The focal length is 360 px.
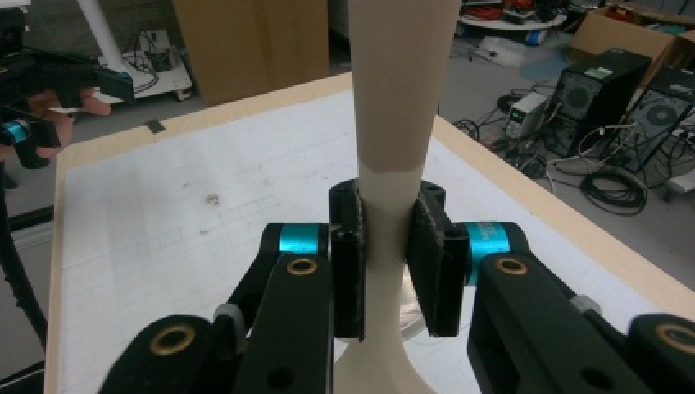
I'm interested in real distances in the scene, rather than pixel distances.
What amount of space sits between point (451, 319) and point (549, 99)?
6.203ft

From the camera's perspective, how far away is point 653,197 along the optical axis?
1433 millimetres

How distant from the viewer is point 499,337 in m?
0.063

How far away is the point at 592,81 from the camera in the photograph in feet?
4.541

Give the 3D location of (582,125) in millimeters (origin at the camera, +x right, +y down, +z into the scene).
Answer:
(995, -299, 1496)

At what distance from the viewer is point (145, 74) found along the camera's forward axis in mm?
2035

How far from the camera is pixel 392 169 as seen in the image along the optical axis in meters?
0.080

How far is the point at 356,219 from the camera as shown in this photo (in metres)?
0.082

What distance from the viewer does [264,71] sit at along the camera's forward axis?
1965 millimetres

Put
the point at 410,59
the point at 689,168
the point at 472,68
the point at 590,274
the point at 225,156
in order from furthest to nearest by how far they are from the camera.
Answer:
the point at 472,68 > the point at 689,168 > the point at 225,156 > the point at 590,274 > the point at 410,59

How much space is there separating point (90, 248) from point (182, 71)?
6.422 ft

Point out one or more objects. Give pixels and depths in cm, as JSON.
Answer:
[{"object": "handle", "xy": [394, 123], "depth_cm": 7.1}]

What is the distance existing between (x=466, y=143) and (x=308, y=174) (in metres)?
0.262

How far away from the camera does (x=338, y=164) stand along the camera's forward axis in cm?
51.2

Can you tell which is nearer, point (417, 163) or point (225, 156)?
point (417, 163)

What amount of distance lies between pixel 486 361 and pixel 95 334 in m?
0.382

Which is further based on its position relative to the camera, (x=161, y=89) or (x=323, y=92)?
(x=161, y=89)

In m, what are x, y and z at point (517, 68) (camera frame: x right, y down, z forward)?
(1.129, -0.852, 2.358)
